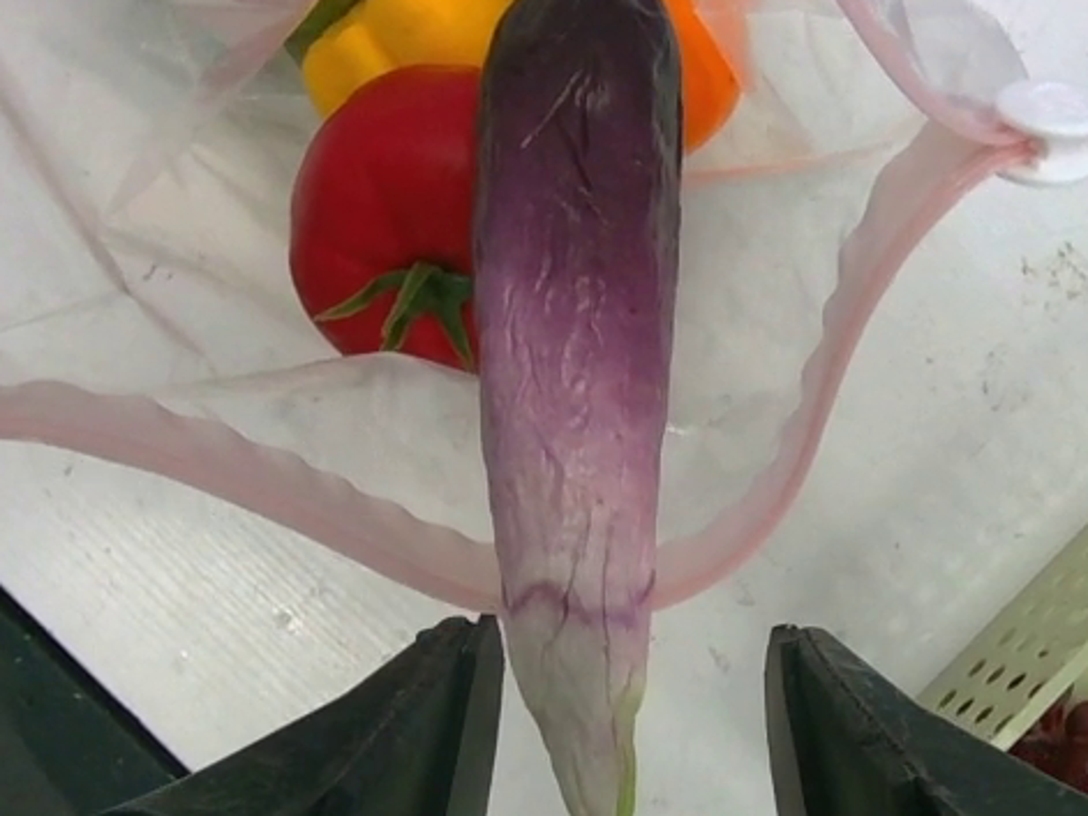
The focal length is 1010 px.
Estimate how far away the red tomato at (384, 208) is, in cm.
23.1
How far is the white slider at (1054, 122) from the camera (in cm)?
14.6
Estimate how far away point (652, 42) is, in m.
0.18
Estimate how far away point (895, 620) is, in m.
0.37
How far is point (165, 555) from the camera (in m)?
0.34
